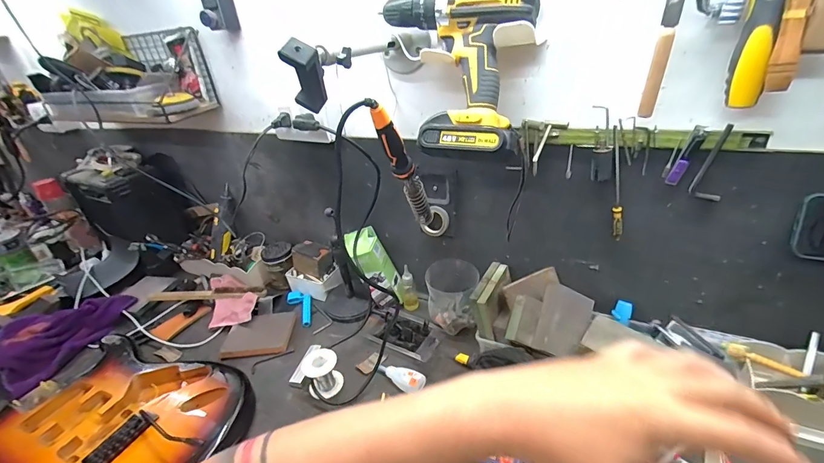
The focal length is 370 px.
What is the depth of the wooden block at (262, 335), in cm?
71.0
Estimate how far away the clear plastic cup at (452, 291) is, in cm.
67.5
